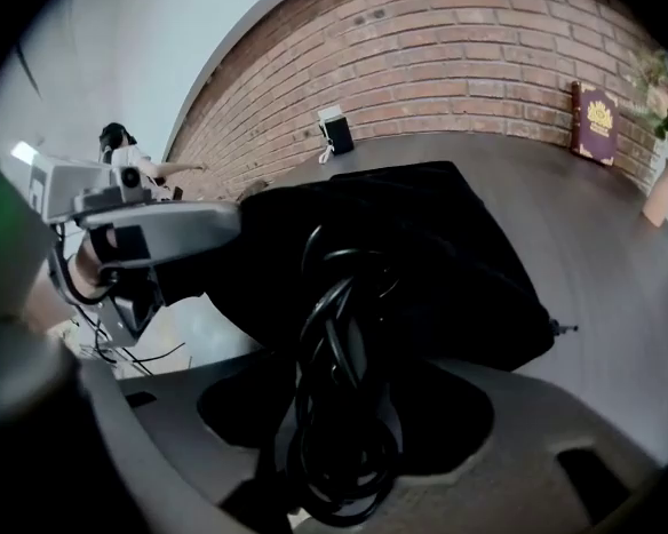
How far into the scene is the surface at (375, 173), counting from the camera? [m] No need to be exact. 0.30 meters
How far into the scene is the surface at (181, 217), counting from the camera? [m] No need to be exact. 0.06 meters
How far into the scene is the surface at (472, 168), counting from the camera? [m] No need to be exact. 0.23 meters
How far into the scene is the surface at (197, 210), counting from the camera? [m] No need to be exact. 0.07 meters
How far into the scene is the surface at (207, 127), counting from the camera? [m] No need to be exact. 0.93 meters
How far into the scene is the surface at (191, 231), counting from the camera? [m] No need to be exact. 0.07 meters
